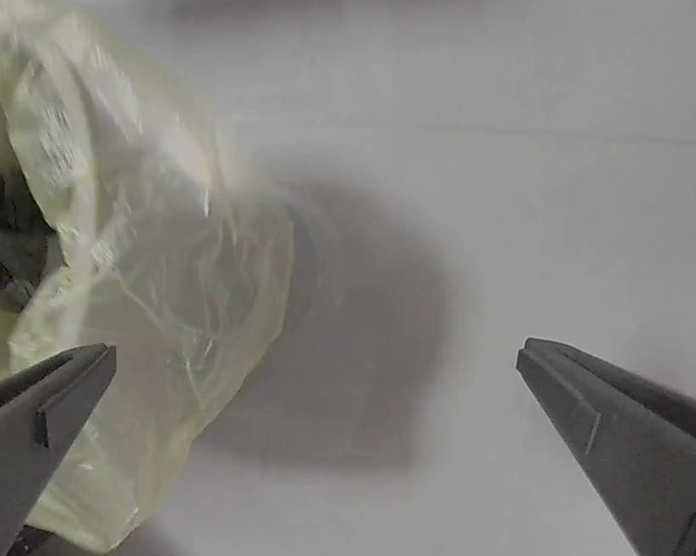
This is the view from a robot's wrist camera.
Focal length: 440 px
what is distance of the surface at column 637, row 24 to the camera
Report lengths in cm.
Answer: 33.8 centimeters
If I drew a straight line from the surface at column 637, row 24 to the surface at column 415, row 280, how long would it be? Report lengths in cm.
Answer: 33.0 centimeters
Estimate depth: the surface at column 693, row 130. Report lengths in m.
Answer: 0.337 meters
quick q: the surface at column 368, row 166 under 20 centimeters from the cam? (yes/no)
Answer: no
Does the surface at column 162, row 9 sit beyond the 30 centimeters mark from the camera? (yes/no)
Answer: yes
